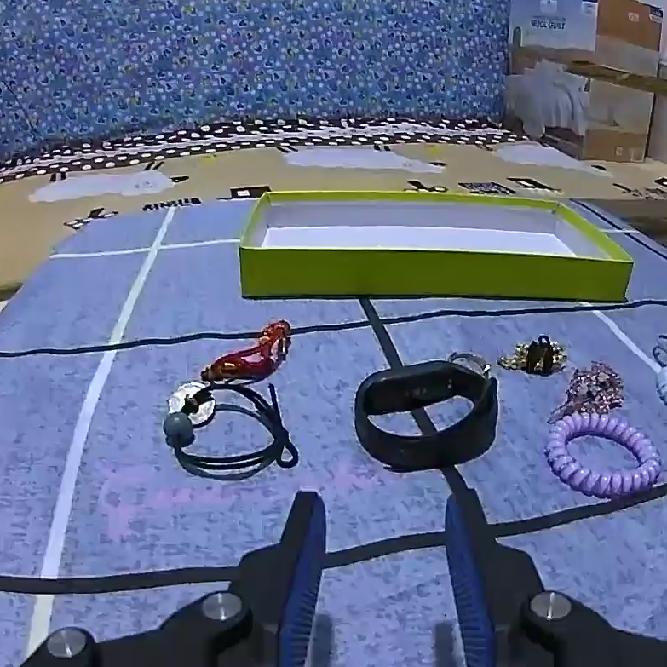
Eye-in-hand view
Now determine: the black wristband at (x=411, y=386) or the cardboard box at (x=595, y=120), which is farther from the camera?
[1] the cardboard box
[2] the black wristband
1
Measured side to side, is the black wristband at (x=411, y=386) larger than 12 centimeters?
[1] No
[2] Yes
1
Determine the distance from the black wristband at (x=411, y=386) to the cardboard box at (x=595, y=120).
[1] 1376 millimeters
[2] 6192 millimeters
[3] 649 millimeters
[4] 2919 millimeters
1
